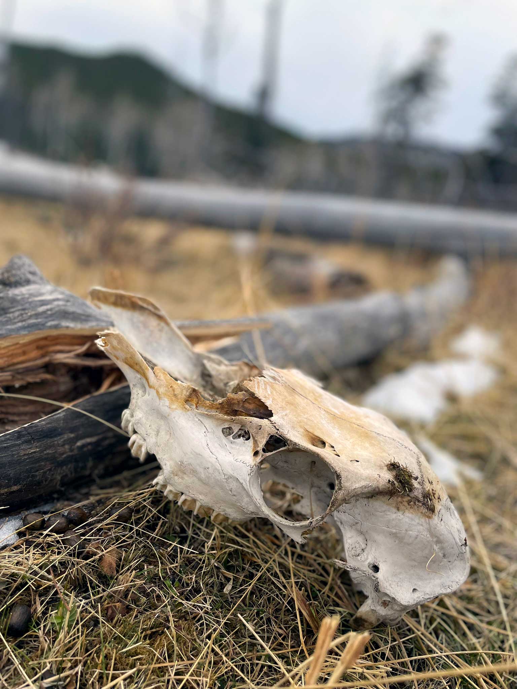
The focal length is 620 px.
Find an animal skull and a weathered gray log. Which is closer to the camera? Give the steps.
Animal skull: at (289, 450), depth ≈ 32.3 cm
Weathered gray log: at (353, 324), depth ≈ 78.3 cm
Compare the depths: 32.3 < 78.3
Closer: animal skull
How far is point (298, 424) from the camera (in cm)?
30.7
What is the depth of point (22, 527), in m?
0.331
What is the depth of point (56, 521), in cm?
33.4
